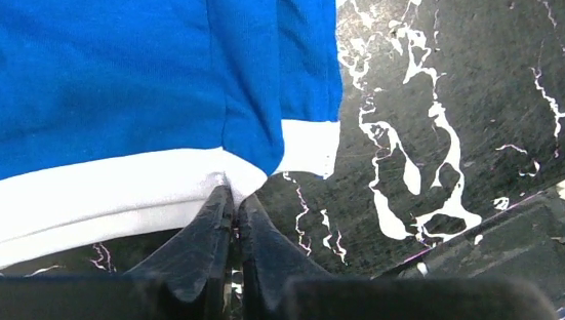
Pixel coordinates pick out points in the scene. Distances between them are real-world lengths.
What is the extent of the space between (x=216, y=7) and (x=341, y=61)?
0.154ft

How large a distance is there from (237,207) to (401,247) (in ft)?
0.25

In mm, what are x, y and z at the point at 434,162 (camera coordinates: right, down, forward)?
(58, 1, 176)

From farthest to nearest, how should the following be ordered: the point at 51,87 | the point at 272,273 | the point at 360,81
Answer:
the point at 360,81 > the point at 51,87 > the point at 272,273

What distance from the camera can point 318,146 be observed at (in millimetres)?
157

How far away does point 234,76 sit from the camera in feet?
0.47

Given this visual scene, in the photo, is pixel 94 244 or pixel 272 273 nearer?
pixel 272 273

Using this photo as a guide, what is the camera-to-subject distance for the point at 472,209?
0.19 m

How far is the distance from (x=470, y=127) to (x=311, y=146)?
64 mm

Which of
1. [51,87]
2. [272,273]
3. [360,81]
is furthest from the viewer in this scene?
[360,81]

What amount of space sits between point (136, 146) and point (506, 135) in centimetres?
13.9

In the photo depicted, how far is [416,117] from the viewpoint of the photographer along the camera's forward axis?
0.17 meters

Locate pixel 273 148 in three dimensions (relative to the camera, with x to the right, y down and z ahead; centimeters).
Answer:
(-0.3, -0.4, 15.1)

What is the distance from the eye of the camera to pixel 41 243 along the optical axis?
0.15 m

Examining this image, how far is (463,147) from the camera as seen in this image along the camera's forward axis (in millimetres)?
176

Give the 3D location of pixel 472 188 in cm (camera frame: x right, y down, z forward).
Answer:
(7.5, 1.1, 18.4)

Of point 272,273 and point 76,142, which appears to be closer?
point 272,273

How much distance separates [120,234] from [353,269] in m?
0.09

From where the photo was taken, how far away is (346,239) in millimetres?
181

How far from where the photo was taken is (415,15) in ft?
0.51

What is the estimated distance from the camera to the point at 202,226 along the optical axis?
4.25 inches
